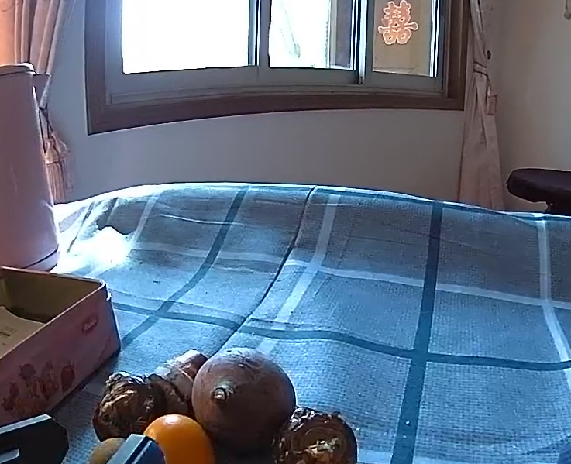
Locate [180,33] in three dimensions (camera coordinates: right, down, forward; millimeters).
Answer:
(-340, -623, 1377)

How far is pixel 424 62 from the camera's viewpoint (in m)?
2.195

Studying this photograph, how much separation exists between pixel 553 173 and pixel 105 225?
207.6 cm

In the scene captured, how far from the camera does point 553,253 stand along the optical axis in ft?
1.254

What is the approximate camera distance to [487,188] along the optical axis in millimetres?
2291

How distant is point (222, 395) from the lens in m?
0.204

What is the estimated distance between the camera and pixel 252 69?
1.528m

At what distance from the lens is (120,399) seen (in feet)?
0.705

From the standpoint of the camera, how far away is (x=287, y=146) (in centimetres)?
163.4

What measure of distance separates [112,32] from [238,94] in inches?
18.71

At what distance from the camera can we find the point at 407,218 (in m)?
0.443

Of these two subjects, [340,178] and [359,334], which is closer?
[359,334]

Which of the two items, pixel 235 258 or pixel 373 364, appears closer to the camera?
pixel 373 364

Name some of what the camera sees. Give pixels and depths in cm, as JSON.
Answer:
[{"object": "tin", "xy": [68, 359], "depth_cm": 27.0}]

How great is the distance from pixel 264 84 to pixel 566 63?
1604 mm

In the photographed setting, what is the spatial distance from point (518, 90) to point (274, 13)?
1451 millimetres

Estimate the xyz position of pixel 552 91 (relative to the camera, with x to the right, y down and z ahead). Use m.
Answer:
(1.349, -0.785, 2.132)

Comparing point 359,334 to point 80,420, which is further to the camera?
point 359,334
